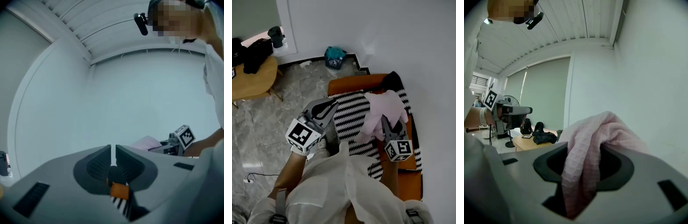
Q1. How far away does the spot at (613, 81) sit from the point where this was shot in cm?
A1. About 100.1 cm.

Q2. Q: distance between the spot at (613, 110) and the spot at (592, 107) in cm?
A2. About 37.6 cm.

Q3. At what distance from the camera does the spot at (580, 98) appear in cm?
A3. About 115.7 cm.

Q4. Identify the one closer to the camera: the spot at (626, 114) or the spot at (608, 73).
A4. The spot at (626, 114).

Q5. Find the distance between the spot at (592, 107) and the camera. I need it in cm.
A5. About 110.9 cm.

